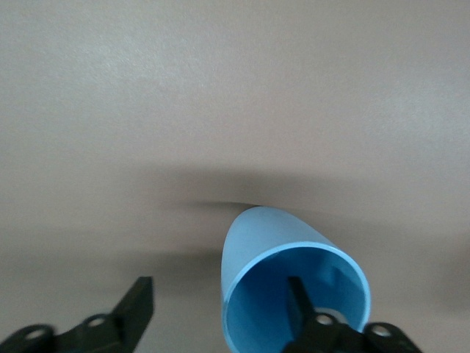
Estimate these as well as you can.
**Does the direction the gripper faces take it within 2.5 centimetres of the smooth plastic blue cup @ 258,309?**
nope

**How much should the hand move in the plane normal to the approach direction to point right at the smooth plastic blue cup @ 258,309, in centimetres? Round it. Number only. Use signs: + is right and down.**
(3, 3)

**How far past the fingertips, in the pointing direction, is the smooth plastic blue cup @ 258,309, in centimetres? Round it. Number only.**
3

